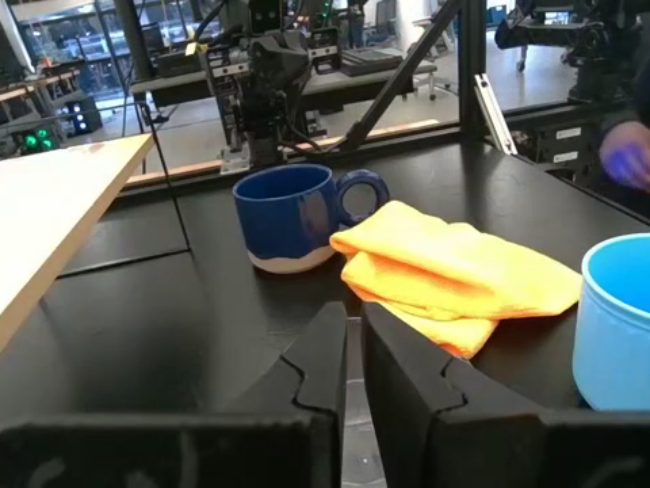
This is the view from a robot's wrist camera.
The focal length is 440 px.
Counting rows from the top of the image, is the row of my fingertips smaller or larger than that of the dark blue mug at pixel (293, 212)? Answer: larger
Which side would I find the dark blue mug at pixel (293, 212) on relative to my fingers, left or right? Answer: left
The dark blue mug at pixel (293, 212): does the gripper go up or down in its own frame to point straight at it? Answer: down
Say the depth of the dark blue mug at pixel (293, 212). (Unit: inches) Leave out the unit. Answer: 16.4
